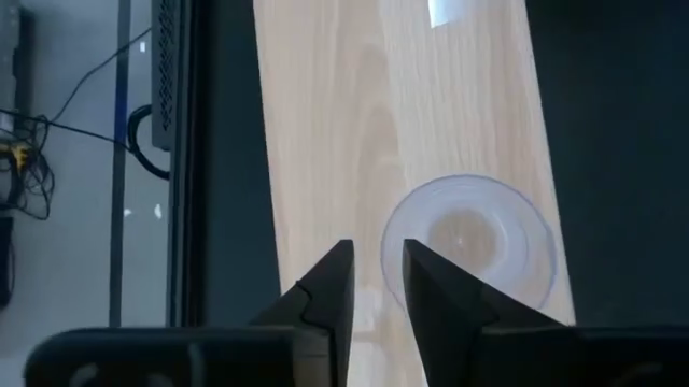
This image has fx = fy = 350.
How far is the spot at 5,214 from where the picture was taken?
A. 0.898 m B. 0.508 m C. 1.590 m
C
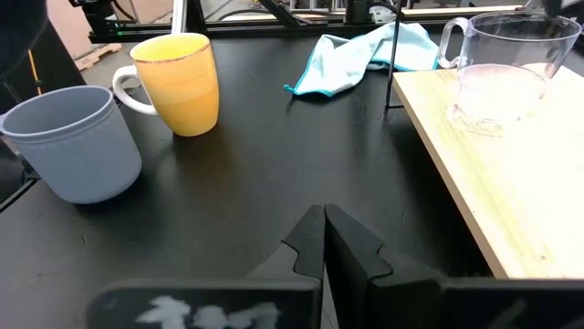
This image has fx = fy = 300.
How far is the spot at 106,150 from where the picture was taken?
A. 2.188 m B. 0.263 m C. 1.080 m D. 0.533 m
B
